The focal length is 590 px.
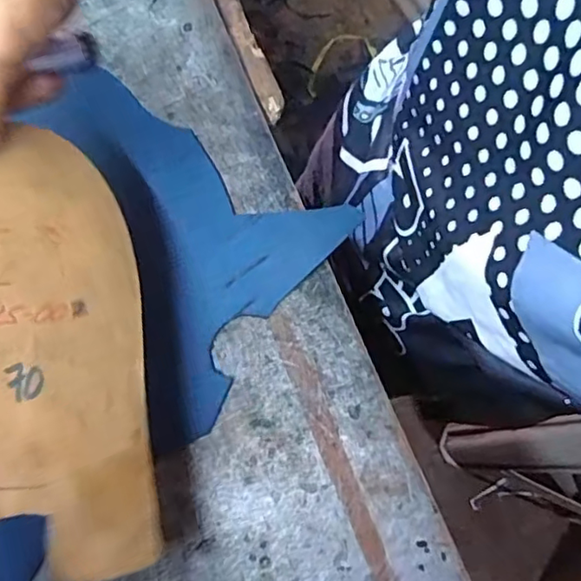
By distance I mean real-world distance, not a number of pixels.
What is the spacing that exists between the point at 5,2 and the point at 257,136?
0.701 ft

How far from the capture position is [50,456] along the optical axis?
0.314 metres

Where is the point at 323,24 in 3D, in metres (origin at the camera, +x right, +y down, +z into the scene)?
(0.085, -0.709, 1.580)

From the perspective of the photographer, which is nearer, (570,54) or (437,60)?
(570,54)

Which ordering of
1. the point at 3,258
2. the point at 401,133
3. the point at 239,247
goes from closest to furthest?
the point at 3,258, the point at 401,133, the point at 239,247

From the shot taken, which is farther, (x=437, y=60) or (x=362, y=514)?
(x=362, y=514)

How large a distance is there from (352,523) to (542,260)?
0.782 ft

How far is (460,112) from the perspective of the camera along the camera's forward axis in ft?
1.111

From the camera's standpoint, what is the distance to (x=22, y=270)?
12.96 inches

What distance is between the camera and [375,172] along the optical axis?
496 millimetres

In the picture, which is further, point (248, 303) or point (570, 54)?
point (248, 303)

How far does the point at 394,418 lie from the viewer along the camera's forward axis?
0.442 m

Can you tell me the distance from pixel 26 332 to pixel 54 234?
63 mm

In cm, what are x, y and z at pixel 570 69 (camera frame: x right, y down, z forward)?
(11.6, -9.3, 26.0)

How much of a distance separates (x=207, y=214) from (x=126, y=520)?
227mm

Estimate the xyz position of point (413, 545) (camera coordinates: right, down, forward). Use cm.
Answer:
(8.4, 17.8, 42.5)

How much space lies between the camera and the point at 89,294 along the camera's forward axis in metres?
0.352

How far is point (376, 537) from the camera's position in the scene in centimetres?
42.4

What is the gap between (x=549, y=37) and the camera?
0.904ft

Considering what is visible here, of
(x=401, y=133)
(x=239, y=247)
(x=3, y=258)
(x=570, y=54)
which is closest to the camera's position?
(x=570, y=54)

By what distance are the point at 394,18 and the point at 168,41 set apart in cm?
127.9

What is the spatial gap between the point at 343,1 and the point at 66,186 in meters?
1.460

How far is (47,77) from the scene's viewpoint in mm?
345
